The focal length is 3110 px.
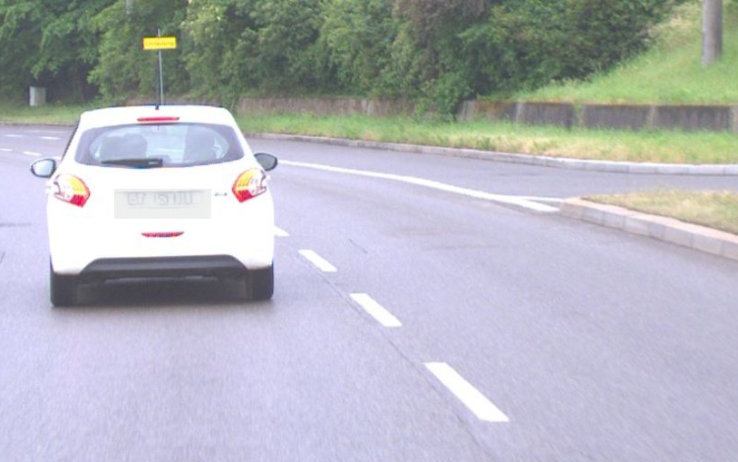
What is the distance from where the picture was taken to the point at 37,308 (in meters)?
22.5

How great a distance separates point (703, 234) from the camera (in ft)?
93.7

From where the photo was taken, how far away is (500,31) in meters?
66.7

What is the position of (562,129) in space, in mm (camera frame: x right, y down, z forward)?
(3442, -1799, 55385)

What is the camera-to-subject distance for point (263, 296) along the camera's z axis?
23202 mm

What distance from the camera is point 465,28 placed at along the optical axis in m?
71.3

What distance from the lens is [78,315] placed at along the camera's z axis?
70.5 ft

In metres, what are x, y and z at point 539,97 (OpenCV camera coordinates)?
(3.57, -2.76, 64.84)

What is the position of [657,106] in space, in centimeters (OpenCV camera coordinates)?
(519, -221, 5593)

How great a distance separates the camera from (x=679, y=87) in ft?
183

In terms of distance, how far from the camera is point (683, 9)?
64.8 m

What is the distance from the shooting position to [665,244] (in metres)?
27.5
